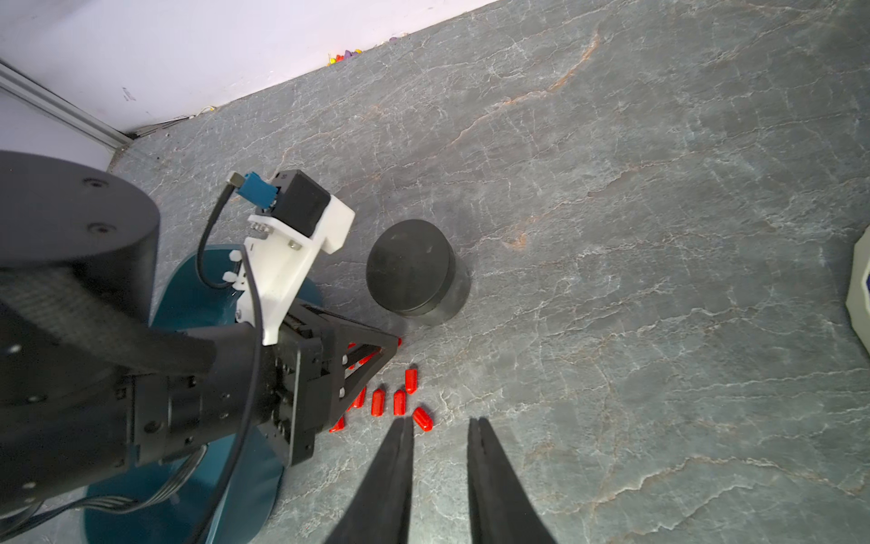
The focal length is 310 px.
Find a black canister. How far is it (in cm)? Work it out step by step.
Pixel: (418, 280)
Endpoints: (377, 302), (453, 249)
Size in pixels = sqrt((453 - 377)**2 + (302 - 249)**2) = 93 px
Real size ~ 6.6 cm
Depth = focal length * real size / size in pixels = 310 * 6.6 / 93 = 22.0 cm
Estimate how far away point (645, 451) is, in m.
0.19
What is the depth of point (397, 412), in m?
0.24
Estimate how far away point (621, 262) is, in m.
0.23
